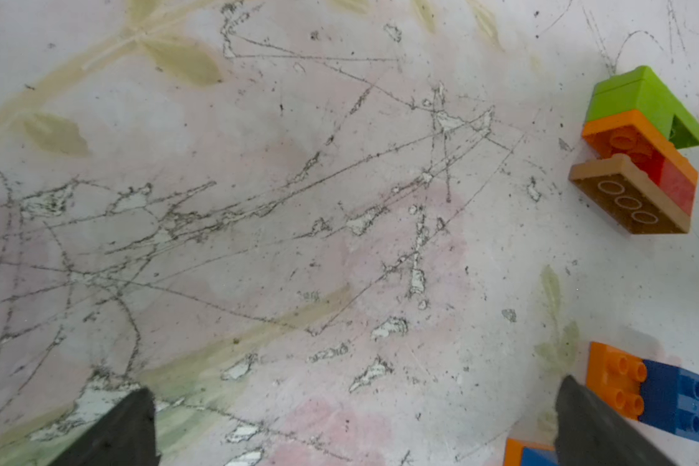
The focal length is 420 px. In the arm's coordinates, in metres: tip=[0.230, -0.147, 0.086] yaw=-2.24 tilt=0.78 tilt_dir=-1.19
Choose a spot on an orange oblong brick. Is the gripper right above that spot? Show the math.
Orange oblong brick: at (618, 372)
Going straight down, the gripper lands at: (272, 353)
Error right in the image: about 0.183 m
Error up in the image: about -0.021 m
Image right, in the arm's axes = (cos(yaw), sin(yaw)) = (cos(-2.24), sin(-2.24)) = (-0.620, -0.784)
Image up, in the arm's axes = (-sin(yaw), cos(yaw)) = (0.784, -0.620)
Move = error right * image right + error up * image up = 0.183 * (-0.620, -0.784) + (-0.021) * (0.784, -0.620) = (-0.130, -0.130) m
Target = tip + move = (0.230, -0.147) + (-0.130, -0.130) = (0.100, -0.277) m
Length of the move = sqrt((-0.130)^2 + (-0.130)^2) = 0.184 m
Lined up (within 0.02 m)? 0.184 >= 0.02, so no
